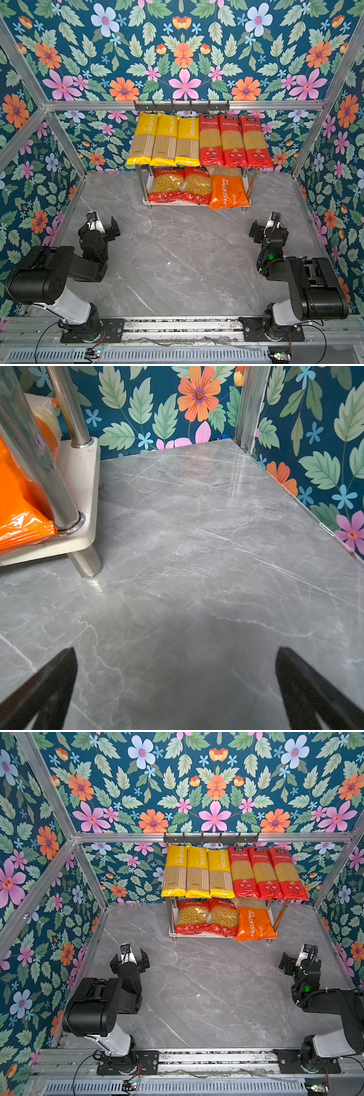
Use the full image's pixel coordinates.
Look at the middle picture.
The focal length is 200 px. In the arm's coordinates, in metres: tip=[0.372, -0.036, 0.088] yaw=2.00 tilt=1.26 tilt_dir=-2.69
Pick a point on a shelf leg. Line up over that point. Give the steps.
Shelf leg: pixel (87, 561)
Spot straight below the gripper: (179, 695)
Gap right in the picture ≈ -0.089 m
Gap up in the picture ≈ 0.101 m
Picture right, in the arm's axes = (cos(yaw), sin(yaw)) = (cos(2.00), sin(2.00)) = (-0.416, 0.909)
Picture up, in the arm's axes = (-sin(yaw), cos(yaw)) = (-0.909, -0.416)
Move = gap right × picture right + gap up × picture up = -0.089 × (-0.416, 0.909) + 0.101 × (-0.909, -0.416) = (-0.055, -0.123) m
Goal = tip + move = (0.372, -0.036) + (-0.055, -0.123) = (0.317, -0.159) m
Distance to move = √((-0.055)² + (-0.123)²) = 0.135 m
Already lined up (within 0.02 m)? 0.135 ≥ 0.02, so no
